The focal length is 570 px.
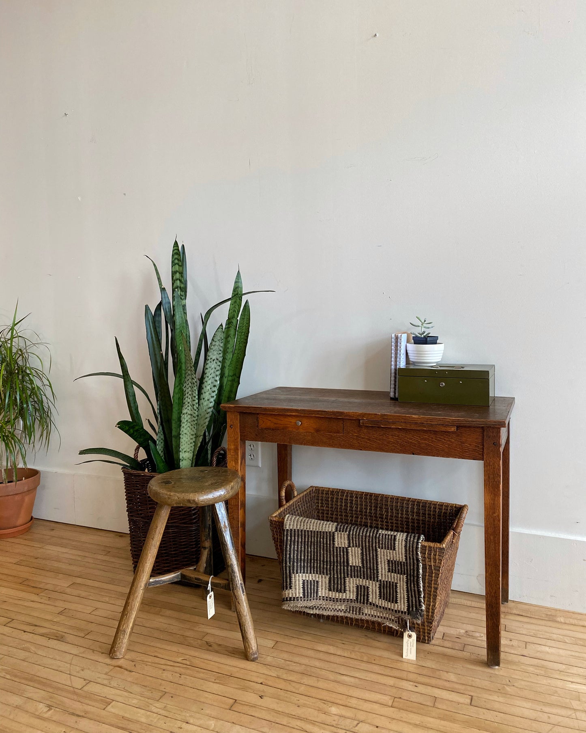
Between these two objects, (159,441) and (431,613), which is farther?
(159,441)

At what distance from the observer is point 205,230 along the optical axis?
8.81ft

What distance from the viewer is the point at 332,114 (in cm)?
238

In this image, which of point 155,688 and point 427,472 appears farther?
point 427,472

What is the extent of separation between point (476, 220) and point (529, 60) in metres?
0.58

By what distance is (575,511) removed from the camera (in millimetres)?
2139

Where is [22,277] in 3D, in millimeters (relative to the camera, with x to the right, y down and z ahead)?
(-1511, -499, 3172)

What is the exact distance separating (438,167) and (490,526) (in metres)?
1.36

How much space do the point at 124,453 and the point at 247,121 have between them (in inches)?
67.6

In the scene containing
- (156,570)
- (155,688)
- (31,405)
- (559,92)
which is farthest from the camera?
(31,405)

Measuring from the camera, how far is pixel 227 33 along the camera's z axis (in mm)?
2555

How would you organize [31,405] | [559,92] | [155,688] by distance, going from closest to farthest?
[155,688]
[559,92]
[31,405]

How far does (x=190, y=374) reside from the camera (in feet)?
7.26

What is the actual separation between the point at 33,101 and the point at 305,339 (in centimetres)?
201

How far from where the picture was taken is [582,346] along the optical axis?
6.82 feet

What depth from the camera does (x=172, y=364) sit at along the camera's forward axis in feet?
9.04

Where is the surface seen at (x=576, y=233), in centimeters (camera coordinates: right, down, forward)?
(102, -48, 205)

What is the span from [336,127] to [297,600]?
1861 millimetres

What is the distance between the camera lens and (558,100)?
203cm

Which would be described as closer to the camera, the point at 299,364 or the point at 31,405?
the point at 299,364

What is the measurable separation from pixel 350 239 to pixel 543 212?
0.74m

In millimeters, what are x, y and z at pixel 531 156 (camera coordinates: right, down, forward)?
(877, -769, 2084)

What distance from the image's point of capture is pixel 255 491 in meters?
2.68
